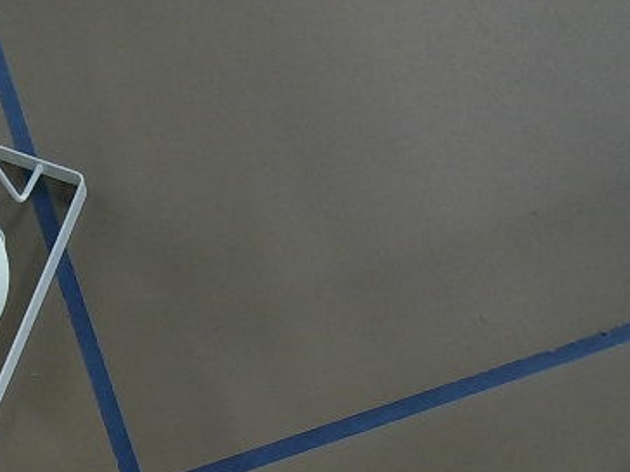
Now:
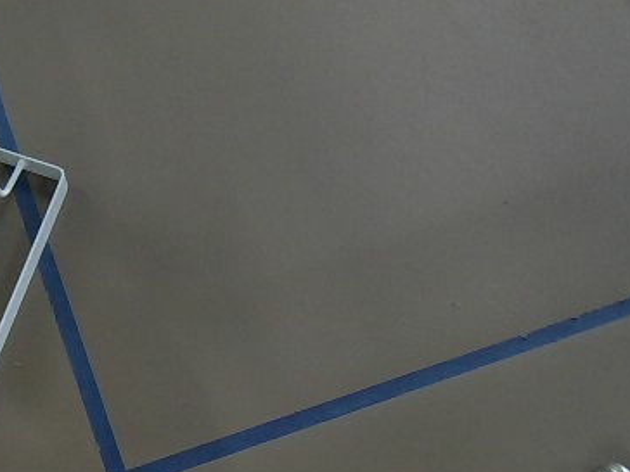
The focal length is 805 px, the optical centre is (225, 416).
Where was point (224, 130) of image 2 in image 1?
[246, 136]
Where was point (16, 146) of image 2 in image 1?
[34, 149]
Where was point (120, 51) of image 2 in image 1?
[141, 53]
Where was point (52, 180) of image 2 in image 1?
[71, 185]
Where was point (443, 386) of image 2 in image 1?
[470, 401]
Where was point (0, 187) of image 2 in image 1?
[18, 192]
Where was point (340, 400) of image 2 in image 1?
[364, 415]
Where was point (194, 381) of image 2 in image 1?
[215, 393]
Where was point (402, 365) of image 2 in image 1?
[428, 380]
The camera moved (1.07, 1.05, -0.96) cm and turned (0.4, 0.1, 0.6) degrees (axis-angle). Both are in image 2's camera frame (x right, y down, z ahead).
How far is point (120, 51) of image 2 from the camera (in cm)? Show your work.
Same point in image 1: (141, 53)
Lens distortion: small
Without the rotation = (141, 53) rotated by (-0.4, -0.1, -0.6) degrees = (136, 61)
Disparity in x = 136 - 120 = 16 px
Pixels from centre = 136 - 225 = -89 px
Depth = (focal length × move right - pixels from centre × move ahead) / disparity = (805 × 1.07 - (-89) × (-0.96)) / 16 = (861.35 - 85.44) / 16 = 775.91 / 16 = 48.5 cm
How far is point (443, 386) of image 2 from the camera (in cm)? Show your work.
Same point in image 1: (470, 401)
Lens distortion: small
Without the rotation = (470, 401) rotated by (-0.4, -0.1, -0.6) degrees = (468, 404)
Disparity in x = 468 - 443 = 25 px
Pixels from centre = 468 - 225 = 243 px
Depth = (focal length × move right - pixels from centre × move ahead) / disparity = (805 × 1.07 - 243 × (-0.96)) / 25 = (861.35 - (-233.28)) / 25 = 1094.63 / 25 = 43.8 cm
